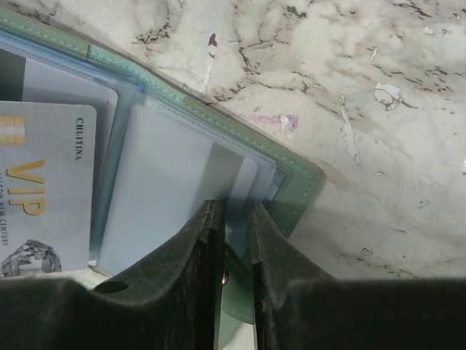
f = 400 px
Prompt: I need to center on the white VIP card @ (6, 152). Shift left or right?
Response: left

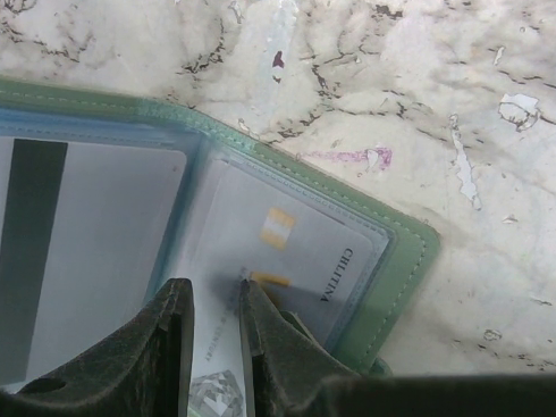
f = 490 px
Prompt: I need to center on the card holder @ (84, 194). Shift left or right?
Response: left

